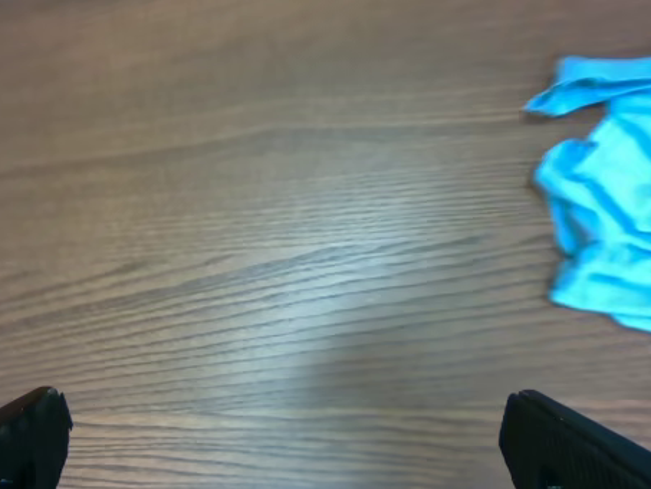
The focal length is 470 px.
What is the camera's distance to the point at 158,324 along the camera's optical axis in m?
0.363

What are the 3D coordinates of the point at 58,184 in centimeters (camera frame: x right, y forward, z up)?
(-23.2, 38.5, 5.2)

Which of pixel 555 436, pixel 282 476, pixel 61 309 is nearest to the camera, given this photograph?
pixel 555 436

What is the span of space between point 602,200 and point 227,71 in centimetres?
30.1

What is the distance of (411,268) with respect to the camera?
14.12 inches

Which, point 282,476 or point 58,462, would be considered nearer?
point 58,462

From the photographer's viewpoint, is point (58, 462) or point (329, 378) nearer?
point (58, 462)

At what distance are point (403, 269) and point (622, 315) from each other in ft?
0.497

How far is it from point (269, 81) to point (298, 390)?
0.821 feet

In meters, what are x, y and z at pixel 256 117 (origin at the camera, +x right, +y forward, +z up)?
(-0.058, 0.383, 0.106)

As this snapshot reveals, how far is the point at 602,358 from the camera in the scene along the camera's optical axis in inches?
13.48

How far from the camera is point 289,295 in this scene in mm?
361

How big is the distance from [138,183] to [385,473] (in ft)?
0.977

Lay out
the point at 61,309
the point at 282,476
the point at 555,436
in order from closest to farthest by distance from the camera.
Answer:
the point at 555,436 < the point at 282,476 < the point at 61,309

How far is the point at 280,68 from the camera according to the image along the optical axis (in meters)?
0.388

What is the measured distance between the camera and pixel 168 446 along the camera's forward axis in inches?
13.73

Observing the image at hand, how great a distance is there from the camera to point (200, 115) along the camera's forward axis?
38.6 cm

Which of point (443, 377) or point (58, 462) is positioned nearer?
point (58, 462)

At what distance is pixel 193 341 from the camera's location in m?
0.359

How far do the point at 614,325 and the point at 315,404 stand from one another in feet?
0.720

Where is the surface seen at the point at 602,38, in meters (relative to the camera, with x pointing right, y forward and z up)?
(0.212, 0.375, 0.159)

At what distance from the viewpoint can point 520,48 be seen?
0.378m

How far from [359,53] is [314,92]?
0.049 m
